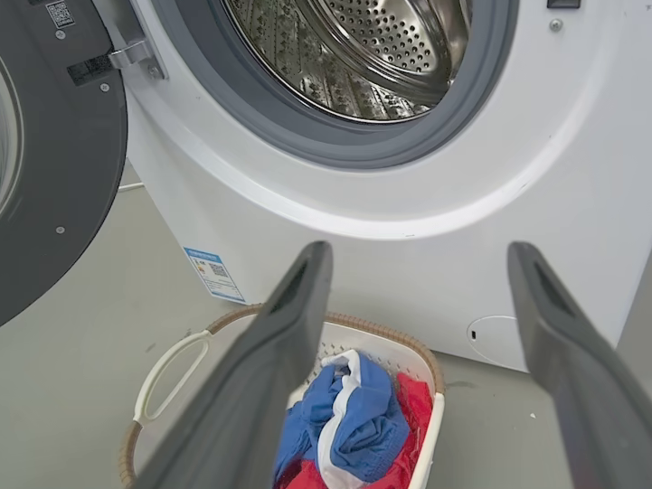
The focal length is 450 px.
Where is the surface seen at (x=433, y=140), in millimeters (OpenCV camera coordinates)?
(98, -97, 399)

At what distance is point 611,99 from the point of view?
0.927 feet

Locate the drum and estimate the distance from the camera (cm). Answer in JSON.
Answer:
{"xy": [362, 9], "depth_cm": 73.5}

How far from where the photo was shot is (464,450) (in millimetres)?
537

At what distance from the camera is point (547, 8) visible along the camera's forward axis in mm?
283

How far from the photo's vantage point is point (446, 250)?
1.520 ft

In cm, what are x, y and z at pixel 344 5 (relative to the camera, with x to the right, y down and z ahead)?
(2.9, -40.5, 74.6)

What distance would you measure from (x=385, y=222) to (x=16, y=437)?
0.638 m

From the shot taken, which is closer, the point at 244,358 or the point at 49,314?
the point at 244,358

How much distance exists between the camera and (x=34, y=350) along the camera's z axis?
86.4cm

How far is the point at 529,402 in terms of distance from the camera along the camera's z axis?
555 millimetres

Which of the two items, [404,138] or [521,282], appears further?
[404,138]

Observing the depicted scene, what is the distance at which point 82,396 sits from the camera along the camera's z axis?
29.88 inches

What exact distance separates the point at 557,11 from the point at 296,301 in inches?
12.04

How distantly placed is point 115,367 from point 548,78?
76.3 centimetres

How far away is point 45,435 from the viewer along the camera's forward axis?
2.367 feet

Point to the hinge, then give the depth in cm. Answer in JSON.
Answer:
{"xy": [116, 9], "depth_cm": 46.1}

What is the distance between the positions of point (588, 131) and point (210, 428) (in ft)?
1.107

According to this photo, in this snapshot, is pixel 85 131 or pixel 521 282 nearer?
pixel 521 282
